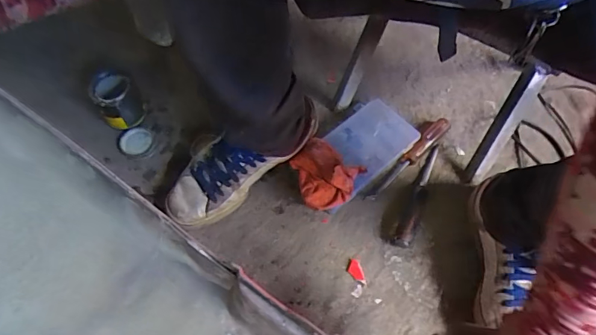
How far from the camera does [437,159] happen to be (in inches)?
28.97

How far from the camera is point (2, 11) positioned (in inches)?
15.26

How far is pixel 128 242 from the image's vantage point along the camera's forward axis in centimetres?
48.4

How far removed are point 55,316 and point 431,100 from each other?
66.4cm

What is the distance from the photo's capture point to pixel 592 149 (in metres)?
0.308

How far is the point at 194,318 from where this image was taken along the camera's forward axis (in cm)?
48.5

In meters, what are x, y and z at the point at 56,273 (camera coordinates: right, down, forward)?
(-0.255, 0.112, 0.458)

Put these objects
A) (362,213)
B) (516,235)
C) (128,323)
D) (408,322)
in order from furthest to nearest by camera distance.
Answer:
(362,213)
(408,322)
(516,235)
(128,323)

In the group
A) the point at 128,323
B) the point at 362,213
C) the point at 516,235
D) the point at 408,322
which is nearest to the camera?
the point at 128,323

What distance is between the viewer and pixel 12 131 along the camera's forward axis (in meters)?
0.459

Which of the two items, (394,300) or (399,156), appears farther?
(399,156)

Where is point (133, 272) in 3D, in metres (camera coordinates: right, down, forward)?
(-0.182, 0.116, 0.482)

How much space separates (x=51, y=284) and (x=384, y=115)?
540 millimetres

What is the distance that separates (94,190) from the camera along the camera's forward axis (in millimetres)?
478

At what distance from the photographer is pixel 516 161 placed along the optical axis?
738mm

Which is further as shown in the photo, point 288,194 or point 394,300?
point 288,194

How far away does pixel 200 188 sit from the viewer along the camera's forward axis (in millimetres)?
651

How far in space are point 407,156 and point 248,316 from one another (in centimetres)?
39.1

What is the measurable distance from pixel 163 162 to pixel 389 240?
38.7 cm

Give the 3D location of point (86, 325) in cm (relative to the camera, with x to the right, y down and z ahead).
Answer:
(-22.1, 16.5, 45.3)

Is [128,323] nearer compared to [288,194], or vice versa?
[128,323]

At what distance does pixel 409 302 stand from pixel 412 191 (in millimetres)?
171

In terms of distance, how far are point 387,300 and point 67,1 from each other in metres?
0.539
